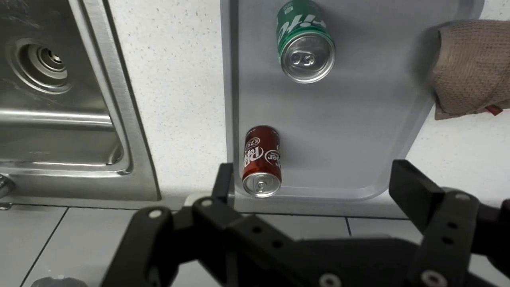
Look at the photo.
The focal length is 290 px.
Prompt: The red can @ column 261, row 155 narrower than 22 millimetres? Reply YES or NO.
Response: NO

Prompt: Express, in the camera's frame, the shift needed to bring the red can @ column 261, row 155 to the location of the green can @ column 305, row 44: left/right, up/down, forward/back. (in millimetres) Count right and up and forward as positive.
Response: [+39, +113, -141]

